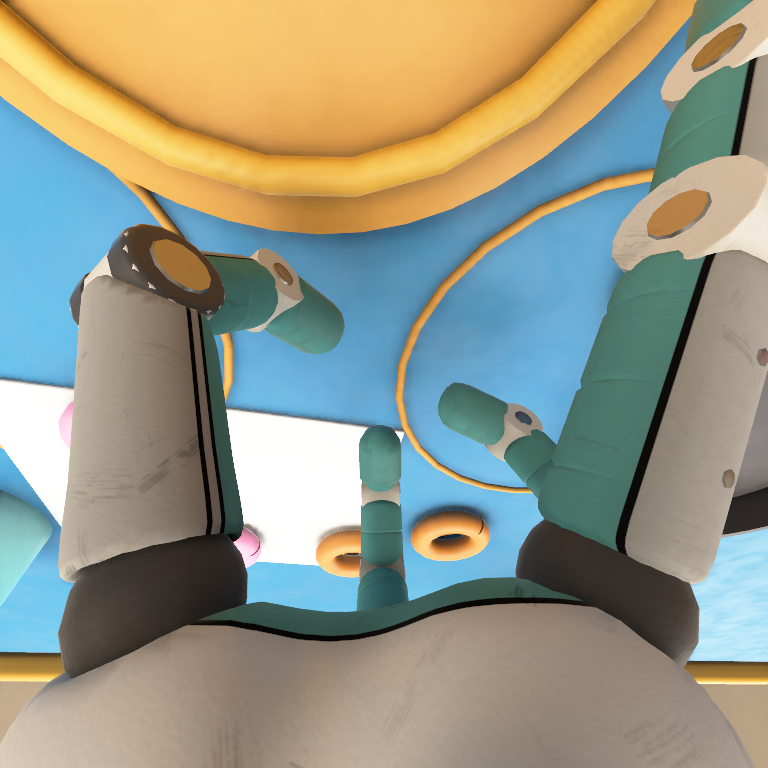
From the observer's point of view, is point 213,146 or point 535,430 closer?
point 213,146

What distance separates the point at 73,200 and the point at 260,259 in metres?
0.090

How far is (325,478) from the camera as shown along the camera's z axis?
0.738ft

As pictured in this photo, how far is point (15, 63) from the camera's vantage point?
0.082 metres

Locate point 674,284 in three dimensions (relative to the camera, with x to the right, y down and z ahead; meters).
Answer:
(0.036, -0.012, 0.045)

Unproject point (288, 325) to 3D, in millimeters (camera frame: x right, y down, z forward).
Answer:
(-26, -16, 98)

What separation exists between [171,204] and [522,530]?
30.0 centimetres

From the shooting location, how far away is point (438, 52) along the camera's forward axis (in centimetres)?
8.7

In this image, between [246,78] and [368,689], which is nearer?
[368,689]

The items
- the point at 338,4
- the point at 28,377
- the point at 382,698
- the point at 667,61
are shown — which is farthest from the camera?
the point at 28,377

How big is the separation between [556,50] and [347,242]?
0.078 metres

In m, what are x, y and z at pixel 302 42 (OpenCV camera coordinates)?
(-0.020, -0.082, 0.085)

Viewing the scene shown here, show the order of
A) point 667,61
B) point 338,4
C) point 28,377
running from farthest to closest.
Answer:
point 28,377 → point 667,61 → point 338,4

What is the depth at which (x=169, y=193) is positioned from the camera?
10.8 cm

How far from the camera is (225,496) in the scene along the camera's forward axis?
0.047 m

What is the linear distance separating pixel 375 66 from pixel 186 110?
0.165 ft

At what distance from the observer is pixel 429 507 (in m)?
0.256

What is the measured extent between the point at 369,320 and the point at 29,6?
0.120 m

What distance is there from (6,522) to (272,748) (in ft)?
1.015

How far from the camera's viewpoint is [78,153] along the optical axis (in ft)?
0.373

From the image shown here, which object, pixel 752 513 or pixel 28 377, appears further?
pixel 752 513

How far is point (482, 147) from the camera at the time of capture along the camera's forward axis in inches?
3.76

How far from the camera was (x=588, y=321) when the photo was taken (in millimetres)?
158
